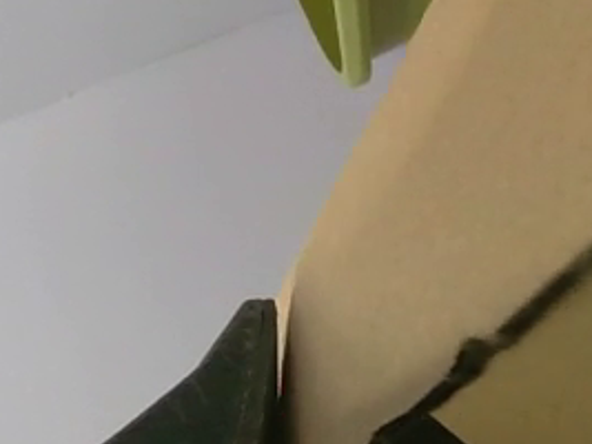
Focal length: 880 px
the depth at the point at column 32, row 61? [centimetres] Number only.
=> 82.5
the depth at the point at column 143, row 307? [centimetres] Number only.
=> 85.0
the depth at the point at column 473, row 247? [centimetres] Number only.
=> 8.0
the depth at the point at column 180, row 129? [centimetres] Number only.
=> 88.8
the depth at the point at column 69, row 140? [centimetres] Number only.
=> 90.0
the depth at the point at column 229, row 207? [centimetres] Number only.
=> 86.2
